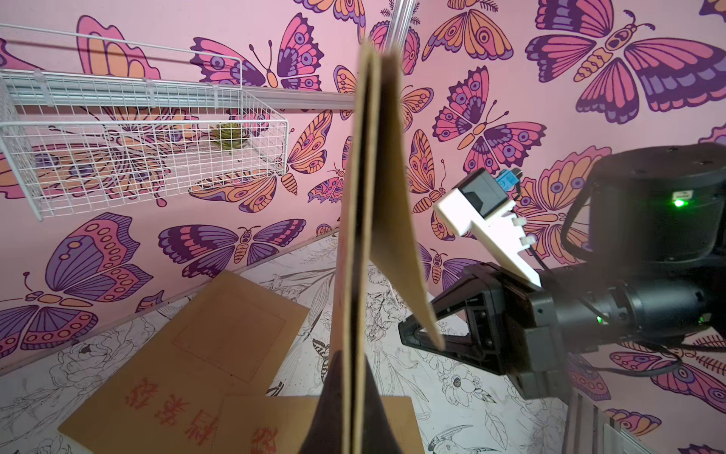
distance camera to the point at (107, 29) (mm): 322
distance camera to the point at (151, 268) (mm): 505
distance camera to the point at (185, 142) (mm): 449
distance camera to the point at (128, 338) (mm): 468
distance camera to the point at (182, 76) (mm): 402
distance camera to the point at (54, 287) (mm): 404
